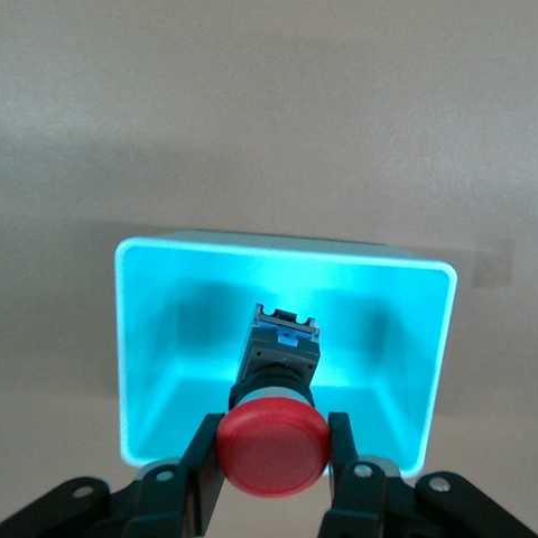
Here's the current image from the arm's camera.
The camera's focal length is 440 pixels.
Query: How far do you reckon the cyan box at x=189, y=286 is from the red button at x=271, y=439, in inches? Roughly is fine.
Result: around 5 in
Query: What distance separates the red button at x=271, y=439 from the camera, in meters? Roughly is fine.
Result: around 0.13 m
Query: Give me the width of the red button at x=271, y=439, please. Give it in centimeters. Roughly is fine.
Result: around 4 cm
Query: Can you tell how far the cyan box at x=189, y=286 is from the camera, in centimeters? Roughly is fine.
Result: around 25 cm
